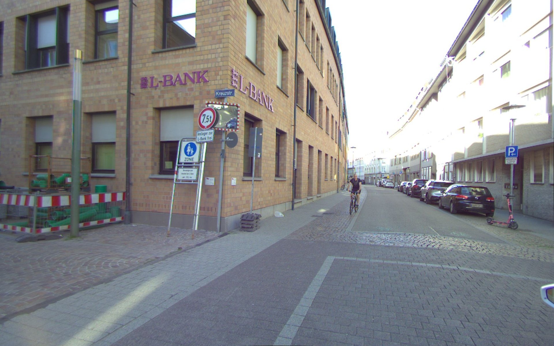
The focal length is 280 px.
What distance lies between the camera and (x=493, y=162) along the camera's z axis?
58.5ft

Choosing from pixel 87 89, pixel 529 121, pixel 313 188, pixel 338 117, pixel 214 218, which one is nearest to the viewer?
pixel 214 218

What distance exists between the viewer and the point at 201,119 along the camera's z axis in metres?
7.49

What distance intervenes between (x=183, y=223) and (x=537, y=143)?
47.8 feet

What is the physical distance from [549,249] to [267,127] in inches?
347

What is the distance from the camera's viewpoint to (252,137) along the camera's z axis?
28.3 feet

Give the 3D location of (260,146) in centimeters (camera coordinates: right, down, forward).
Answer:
(-69, -101, 1050)

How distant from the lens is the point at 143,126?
350 inches

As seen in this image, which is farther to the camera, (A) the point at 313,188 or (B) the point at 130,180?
(A) the point at 313,188

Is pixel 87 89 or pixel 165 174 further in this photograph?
pixel 87 89

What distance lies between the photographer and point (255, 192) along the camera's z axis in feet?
33.6

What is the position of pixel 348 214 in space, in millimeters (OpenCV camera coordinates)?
(2993, 1617, 12251)

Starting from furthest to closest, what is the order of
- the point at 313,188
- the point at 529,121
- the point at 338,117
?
the point at 338,117
the point at 313,188
the point at 529,121

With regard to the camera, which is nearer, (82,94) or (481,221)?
(82,94)

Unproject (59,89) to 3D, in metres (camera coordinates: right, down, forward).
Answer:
(-7.82, -2.91, 10.09)

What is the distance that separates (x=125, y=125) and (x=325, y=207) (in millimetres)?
9985

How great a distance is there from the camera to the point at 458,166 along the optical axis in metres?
24.3

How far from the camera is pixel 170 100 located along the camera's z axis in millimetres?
8580

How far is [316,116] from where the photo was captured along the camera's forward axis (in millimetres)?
19968

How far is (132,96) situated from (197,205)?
13.5 ft

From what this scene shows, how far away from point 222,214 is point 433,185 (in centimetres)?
1589

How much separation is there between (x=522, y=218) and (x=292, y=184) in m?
10.3

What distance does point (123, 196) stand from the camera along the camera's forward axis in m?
8.82
